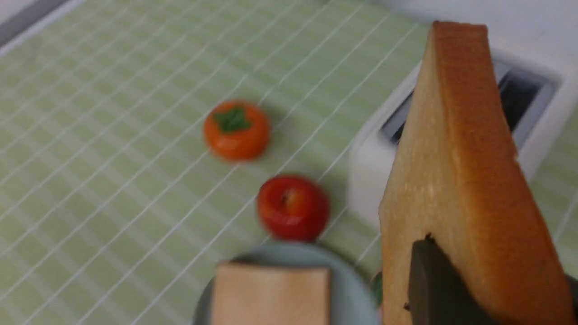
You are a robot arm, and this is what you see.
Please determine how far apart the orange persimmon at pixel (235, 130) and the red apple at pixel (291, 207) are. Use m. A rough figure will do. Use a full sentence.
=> Measured point to point, the orange persimmon at pixel (235, 130) and the red apple at pixel (291, 207) are 0.13 meters apart.
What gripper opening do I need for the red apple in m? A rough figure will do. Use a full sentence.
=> The width of the red apple is 0.07 meters.
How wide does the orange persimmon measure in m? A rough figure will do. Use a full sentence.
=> From the image, the width of the orange persimmon is estimated at 0.08 meters.
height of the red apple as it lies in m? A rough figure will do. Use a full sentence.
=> The red apple rises 0.08 meters from the table.
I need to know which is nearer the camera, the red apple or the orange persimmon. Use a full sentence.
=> In the comparison between the red apple and the orange persimmon, the closer to the camera is the red apple.
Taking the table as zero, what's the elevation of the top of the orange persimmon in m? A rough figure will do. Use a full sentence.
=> Measured up from the table, the highest point of the orange persimmon is at 0.06 meters.
